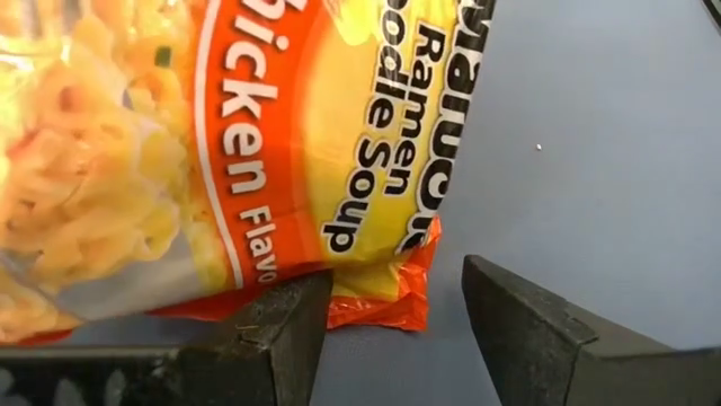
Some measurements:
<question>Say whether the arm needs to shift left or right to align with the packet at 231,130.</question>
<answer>left</answer>
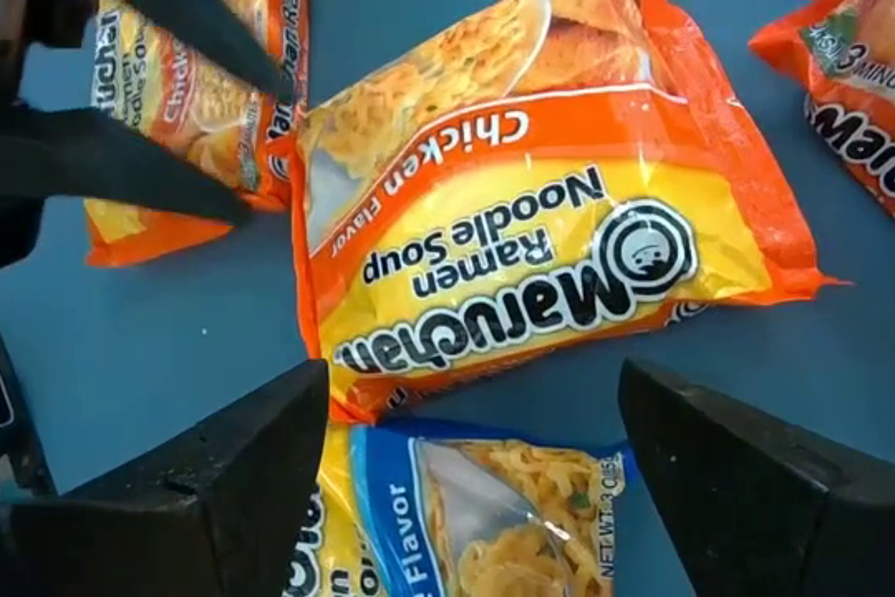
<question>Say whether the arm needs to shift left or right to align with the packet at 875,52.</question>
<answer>right</answer>
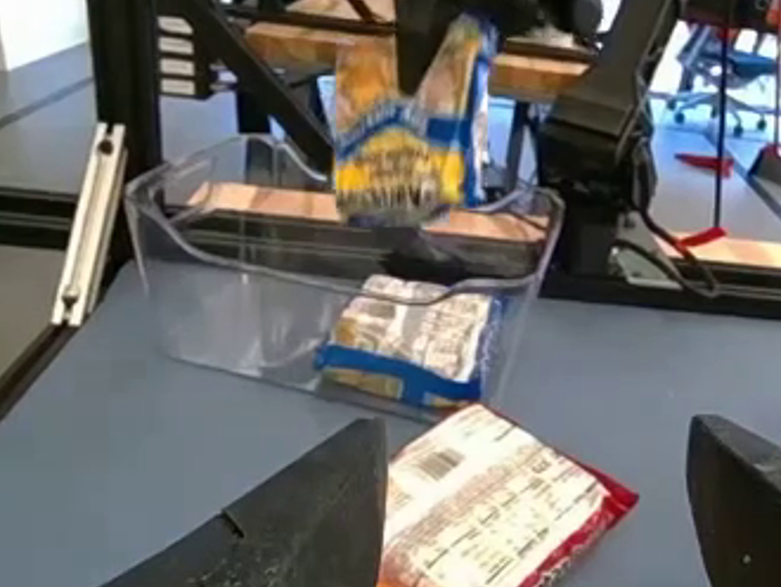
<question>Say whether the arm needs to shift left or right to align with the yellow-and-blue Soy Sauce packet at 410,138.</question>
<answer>left</answer>
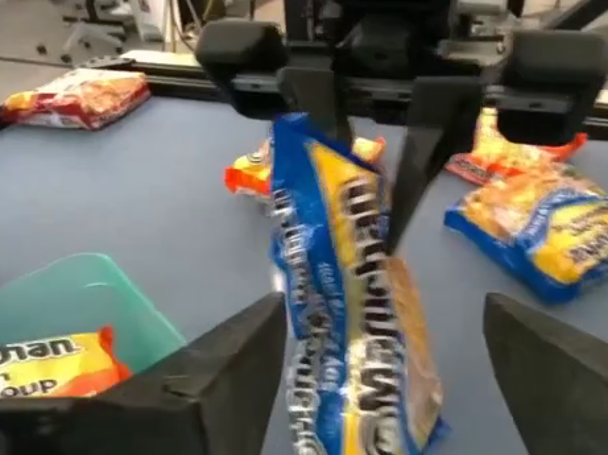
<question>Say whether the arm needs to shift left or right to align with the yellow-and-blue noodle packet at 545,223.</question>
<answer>right</answer>
